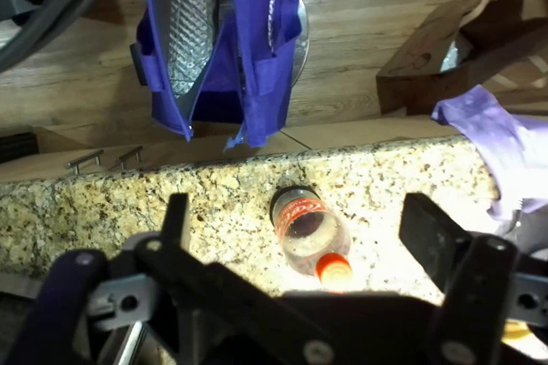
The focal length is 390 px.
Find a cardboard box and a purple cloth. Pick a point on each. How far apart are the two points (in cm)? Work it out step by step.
Cardboard box: at (437, 61), depth ≈ 105.3 cm
Purple cloth: at (495, 135), depth ≈ 52.6 cm
Gap in the image plane ≈ 32.6 cm
Depth gap = 105.3 - 52.6 = 52.7 cm
Distance = sqrt(gap in the image plane^2 + depth gap^2) = sqrt(32.6^2 + 52.7^2) = 62.0 cm
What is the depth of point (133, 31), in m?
1.322
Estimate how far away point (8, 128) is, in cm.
136.4
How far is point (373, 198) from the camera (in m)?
0.544
